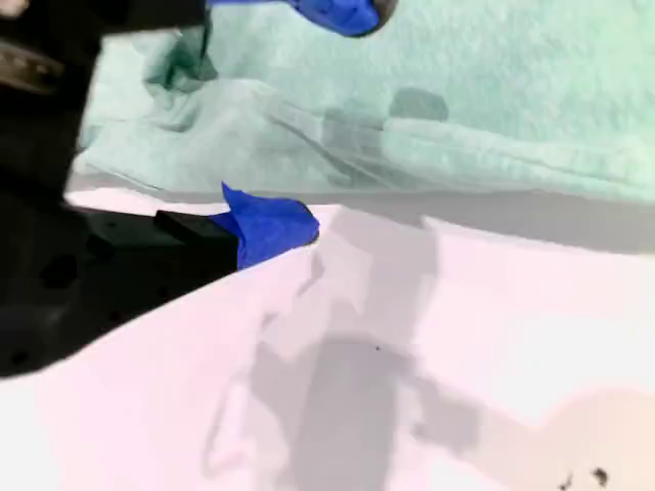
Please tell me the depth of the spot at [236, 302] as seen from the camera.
16.8 cm.
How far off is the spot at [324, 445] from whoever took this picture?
14.4 cm.
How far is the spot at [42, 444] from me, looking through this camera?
20.2 cm.
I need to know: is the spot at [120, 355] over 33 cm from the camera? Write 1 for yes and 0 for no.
0
